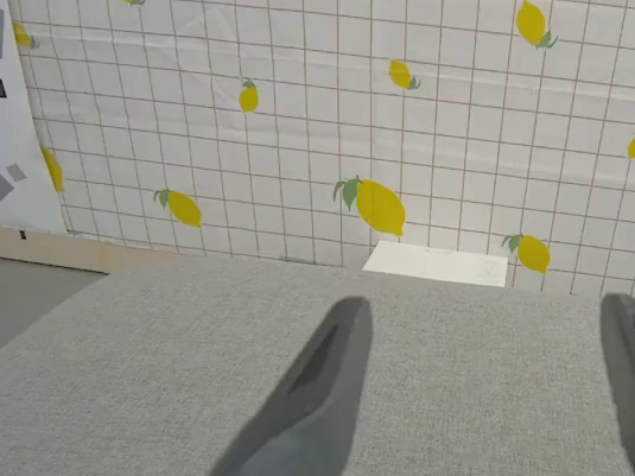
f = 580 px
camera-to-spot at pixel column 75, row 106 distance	1029mm
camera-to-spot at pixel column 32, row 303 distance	1098mm
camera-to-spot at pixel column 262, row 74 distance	903mm
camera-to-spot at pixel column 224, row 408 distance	313mm
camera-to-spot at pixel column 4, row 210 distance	1170mm
